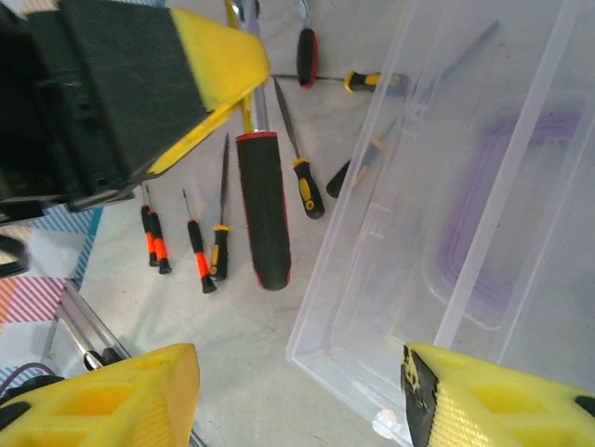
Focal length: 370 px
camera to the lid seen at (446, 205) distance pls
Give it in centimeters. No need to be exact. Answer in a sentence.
In this image, the depth of the lid seen at (446, 205) is roughly 27 centimeters.
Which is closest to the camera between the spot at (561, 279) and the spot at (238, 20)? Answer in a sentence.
Looking at the spot at (561, 279) and the spot at (238, 20), the camera sits closer to the spot at (238, 20).
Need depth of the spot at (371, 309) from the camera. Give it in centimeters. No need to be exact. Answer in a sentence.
From the lens, the spot at (371, 309) is about 29 centimeters away.
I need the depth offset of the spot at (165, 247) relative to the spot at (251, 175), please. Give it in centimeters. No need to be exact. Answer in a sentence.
The front-to-back separation from the spot at (251, 175) back to the spot at (165, 247) is 33 centimeters.
